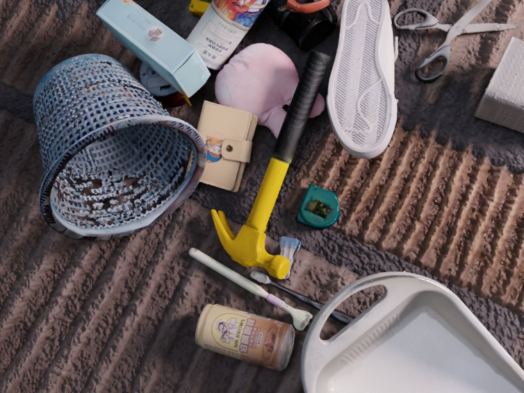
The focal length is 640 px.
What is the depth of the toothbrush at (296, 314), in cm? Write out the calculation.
Edges: (189, 254), (309, 323)
Real size across the view ≈ 18.5 cm
Apparent size = √((309 - 189)² + (323 - 254)²) = 138 px
Depth = focal length · real size / apparent size = 640 · 18.5 / 138 = 85.8 cm
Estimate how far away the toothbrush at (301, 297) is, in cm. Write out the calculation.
Edges: (250, 273), (351, 321)
Real size across the view ≈ 14.4 cm
Apparent size = √((351 - 250)² + (321 - 273)²) = 112 px
Depth = focal length · real size / apparent size = 640 · 14.4 / 112 = 82.3 cm
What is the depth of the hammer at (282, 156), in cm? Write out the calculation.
Edges: (312, 51), (271, 275)
Real size across the view ≈ 30.5 cm
Apparent size = √((312 - 271)² + (275 - 51)²) = 228 px
Depth = focal length · real size / apparent size = 640 · 30.5 / 228 = 85.6 cm
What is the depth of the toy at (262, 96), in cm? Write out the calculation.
Edges: (253, 43), (315, 117)
Real size across the view ≈ 13.7 cm
Apparent size = √((315 - 253)² + (117 - 43)²) = 97 px
Depth = focal length · real size / apparent size = 640 · 13.7 / 97 = 90.4 cm
